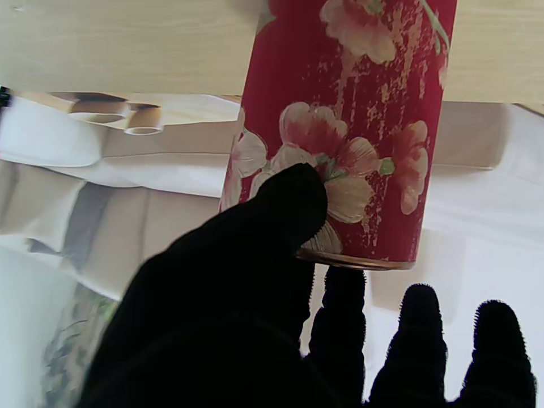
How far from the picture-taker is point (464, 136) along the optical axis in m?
0.425

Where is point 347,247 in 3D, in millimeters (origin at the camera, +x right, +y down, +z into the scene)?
(31, 18, 125)

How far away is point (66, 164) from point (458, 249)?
2.605 ft

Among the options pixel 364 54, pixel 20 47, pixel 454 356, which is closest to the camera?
pixel 364 54

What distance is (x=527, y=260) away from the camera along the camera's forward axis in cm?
37.6

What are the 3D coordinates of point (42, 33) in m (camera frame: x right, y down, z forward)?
(-0.296, -0.221, 0.423)

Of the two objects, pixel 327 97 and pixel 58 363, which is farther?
pixel 58 363

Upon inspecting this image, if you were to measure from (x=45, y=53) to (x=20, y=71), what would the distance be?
184 millimetres

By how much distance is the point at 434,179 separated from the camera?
0.429 metres

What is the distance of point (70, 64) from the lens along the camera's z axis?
51.4 centimetres

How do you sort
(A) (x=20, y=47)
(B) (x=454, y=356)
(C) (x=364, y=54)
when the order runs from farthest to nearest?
1. (A) (x=20, y=47)
2. (B) (x=454, y=356)
3. (C) (x=364, y=54)

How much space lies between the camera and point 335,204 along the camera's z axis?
0.415 feet

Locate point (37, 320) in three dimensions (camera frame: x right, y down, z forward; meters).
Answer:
(-0.533, 0.267, 0.748)

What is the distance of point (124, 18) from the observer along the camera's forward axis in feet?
1.113

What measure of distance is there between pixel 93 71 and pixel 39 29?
11.4 cm

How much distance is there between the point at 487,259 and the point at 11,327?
0.991m

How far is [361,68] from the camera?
126 millimetres

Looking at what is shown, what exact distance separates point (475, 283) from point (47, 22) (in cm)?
62.8

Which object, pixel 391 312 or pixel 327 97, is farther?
pixel 391 312

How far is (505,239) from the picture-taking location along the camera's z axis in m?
0.389

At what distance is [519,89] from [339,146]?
0.990 feet

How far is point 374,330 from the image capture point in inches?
16.40

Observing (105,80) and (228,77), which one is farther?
(105,80)
